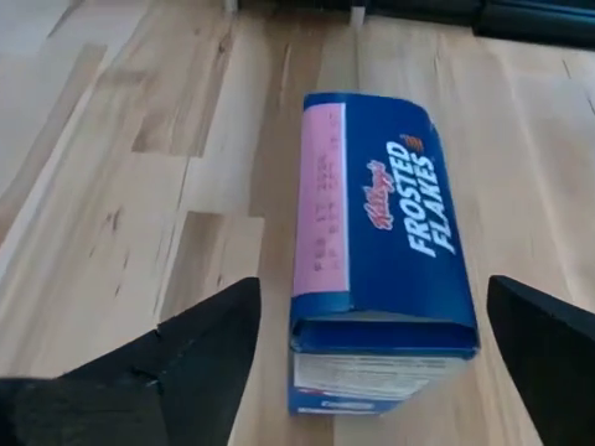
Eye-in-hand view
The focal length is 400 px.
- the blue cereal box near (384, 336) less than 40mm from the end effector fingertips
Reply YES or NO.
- YES.
